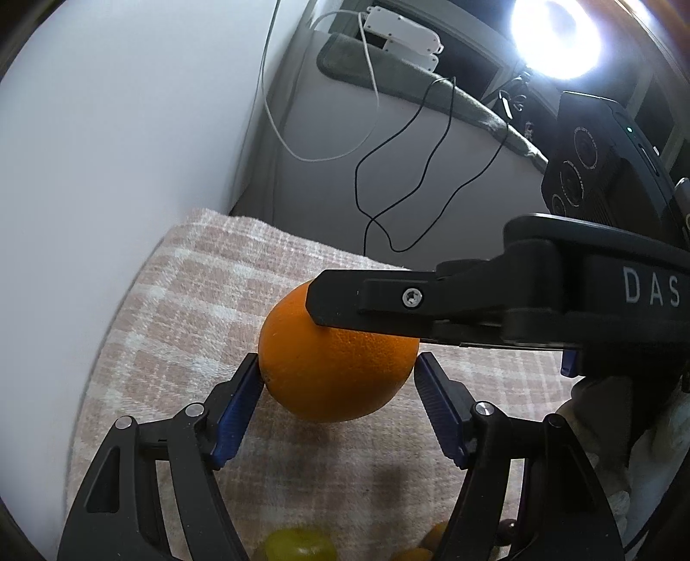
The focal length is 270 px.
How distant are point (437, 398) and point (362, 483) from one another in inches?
3.41

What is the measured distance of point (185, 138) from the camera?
167 millimetres

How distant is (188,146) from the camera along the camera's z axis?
0.584 ft

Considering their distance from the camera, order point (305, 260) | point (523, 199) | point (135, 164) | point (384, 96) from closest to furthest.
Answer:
1. point (135, 164)
2. point (305, 260)
3. point (384, 96)
4. point (523, 199)

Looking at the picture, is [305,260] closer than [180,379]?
No

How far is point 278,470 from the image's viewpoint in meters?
0.115

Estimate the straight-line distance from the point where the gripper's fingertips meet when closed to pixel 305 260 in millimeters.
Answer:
106

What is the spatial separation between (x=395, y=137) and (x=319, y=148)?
13.2cm

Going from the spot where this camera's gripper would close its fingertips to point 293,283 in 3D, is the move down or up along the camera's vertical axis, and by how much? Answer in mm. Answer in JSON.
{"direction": "up", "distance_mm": 37}

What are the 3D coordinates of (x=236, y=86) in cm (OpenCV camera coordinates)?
(-11.1, -21.6, 21.1)

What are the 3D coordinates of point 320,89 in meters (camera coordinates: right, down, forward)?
(-0.031, -0.321, 0.344)

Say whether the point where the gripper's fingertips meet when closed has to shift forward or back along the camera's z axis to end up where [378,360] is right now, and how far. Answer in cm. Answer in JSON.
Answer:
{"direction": "back", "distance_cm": 3.9}

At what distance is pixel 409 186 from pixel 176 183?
390mm

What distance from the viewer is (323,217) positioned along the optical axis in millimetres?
512

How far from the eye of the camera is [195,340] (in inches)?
5.62

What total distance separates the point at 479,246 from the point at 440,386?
57.1cm

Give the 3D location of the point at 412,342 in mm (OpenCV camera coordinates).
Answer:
(29, 23, 102)

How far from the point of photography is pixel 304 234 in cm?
54.5

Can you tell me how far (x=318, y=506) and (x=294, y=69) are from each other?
520mm

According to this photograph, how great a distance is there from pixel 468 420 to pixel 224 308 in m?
0.153

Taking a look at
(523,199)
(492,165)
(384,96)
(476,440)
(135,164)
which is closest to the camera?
(476,440)

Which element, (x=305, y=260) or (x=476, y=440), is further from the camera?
(x=305, y=260)

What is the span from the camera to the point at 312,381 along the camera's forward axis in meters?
0.090

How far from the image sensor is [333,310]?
0.084 meters

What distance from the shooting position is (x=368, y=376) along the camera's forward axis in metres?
0.091

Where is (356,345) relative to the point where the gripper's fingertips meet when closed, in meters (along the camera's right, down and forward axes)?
(0.006, -0.014, -0.040)

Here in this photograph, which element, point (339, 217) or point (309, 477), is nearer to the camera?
point (309, 477)
